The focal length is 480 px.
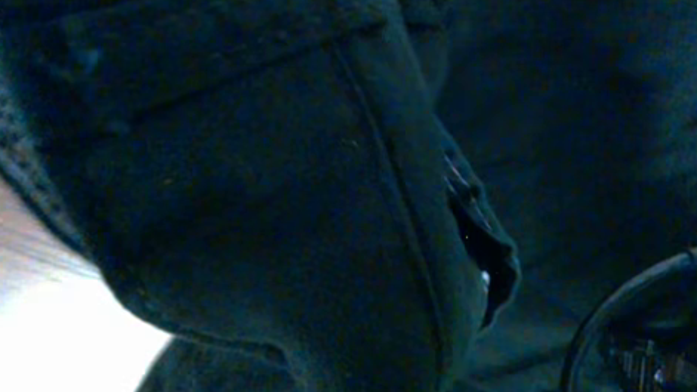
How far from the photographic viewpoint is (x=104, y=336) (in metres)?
0.33

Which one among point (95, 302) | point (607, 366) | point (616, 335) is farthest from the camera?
point (95, 302)

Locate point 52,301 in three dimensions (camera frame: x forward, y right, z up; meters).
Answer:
(0.333, -0.198, -0.071)

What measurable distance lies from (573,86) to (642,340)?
145mm

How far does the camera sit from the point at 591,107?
272 millimetres

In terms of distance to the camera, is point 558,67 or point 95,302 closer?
point 558,67

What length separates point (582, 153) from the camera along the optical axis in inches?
10.73

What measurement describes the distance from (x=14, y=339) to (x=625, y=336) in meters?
0.39

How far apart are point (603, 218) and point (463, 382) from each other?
5.09 inches

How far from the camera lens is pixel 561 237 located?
27.4 cm

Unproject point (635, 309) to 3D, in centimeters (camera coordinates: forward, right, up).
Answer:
(24.9, 15.8, -6.2)

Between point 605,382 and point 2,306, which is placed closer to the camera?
point 605,382

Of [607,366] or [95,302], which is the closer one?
[607,366]

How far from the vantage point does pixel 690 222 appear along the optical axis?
0.26 m

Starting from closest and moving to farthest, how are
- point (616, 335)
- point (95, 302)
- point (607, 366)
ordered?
point (616, 335)
point (607, 366)
point (95, 302)

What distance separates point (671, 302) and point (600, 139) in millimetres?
99

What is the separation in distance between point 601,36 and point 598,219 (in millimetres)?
106

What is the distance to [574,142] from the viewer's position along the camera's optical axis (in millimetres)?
273

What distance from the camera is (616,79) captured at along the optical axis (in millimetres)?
268

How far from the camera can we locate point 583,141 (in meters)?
0.27

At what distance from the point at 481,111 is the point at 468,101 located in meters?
0.01

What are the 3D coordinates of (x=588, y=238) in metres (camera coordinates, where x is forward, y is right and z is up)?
(0.271, 0.141, -0.025)

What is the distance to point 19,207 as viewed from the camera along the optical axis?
1.096 ft
